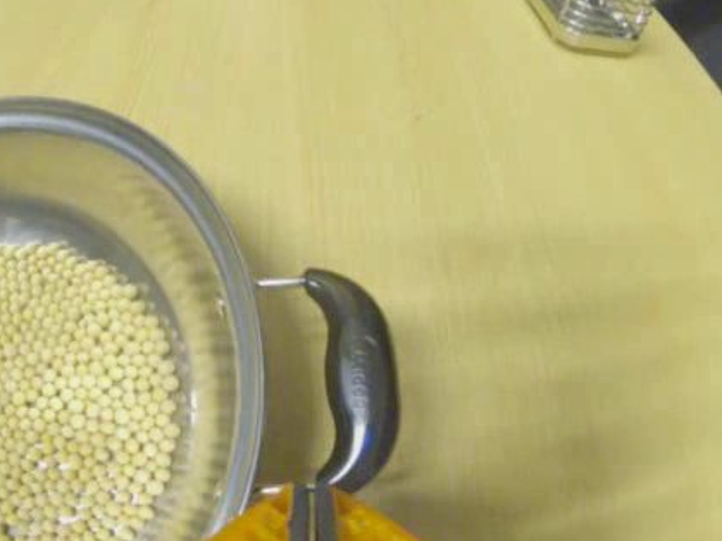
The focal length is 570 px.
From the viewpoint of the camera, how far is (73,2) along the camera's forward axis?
381 millimetres

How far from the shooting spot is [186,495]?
19.1cm

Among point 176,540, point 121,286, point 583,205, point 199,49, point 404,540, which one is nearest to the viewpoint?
point 404,540

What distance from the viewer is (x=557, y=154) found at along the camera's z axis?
314 mm

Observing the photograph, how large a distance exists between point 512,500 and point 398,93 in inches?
10.53

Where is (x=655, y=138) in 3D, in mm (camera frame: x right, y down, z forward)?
(202, -100, 329)

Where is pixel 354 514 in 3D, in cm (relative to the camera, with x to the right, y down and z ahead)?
(-0.1, 6.6, 12.1)

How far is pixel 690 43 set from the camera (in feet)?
2.013

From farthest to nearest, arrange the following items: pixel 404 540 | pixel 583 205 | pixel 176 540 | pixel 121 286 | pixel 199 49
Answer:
pixel 199 49 > pixel 583 205 > pixel 121 286 > pixel 176 540 > pixel 404 540

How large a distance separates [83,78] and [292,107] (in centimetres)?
15.5

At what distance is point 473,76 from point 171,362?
0.905 feet

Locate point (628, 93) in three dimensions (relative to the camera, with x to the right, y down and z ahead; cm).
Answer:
(19.6, -14.4, 35.1)

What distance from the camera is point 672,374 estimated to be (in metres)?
0.243

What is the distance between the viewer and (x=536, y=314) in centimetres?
25.8

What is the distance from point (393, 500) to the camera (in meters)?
0.207

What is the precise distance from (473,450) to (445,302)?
79 mm

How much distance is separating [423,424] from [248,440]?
0.096 meters

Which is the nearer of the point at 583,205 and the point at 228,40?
the point at 583,205

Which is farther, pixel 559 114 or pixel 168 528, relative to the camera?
pixel 559 114

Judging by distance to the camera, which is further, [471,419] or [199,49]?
[199,49]

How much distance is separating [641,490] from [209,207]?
0.229m

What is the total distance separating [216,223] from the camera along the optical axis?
179 millimetres

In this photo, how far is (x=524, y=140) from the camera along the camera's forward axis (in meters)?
0.317
